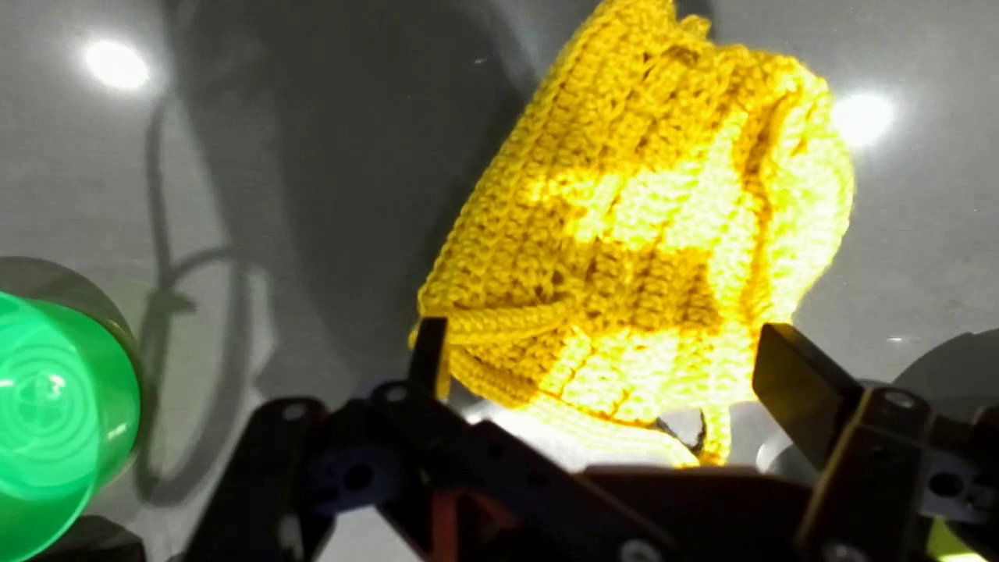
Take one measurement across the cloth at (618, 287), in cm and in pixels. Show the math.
Physical size ≈ 17.3 cm
Edge pixels: (546, 424), (746, 48)
Apparent size = √((746 - 546)² + (424 - 48)²) = 426 px
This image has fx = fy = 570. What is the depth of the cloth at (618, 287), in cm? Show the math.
Depth = focal length · physical size / apparent size = 570 · 17.3 / 426 = 23.1 cm
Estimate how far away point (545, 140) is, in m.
0.237
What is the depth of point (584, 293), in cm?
22.8
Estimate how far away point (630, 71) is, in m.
0.229
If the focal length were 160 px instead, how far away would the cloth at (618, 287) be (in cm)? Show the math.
Depth = focal length · physical size / apparent size = 160 · 17.3 / 426 = 6.5 cm
